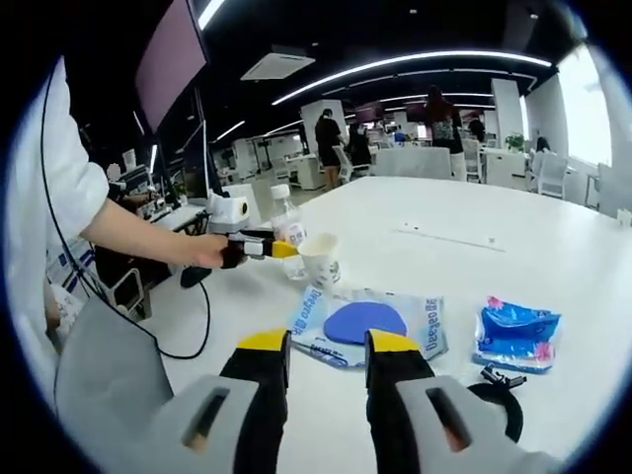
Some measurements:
Seen from the camera, the paper cup at (320, 262) lies at a depth of 32 cm.
The camera sees the spot at pixel (330, 386) at a depth of 20 cm.
The camera is separated from the spot at pixel (496, 269) by 29 cm.
The distance from the camera to the wipes pack at (367, 324) comes out to 26 cm.
In camera coordinates, the spot at pixel (255, 372) has a depth of 6 cm.
The segment joining the wipes pack at (367, 324) and the paper cup at (320, 262) has a length of 12 cm.
Of the spot at pixel (477, 165) and the spot at pixel (281, 179), the camera is farther from the spot at pixel (281, 179).
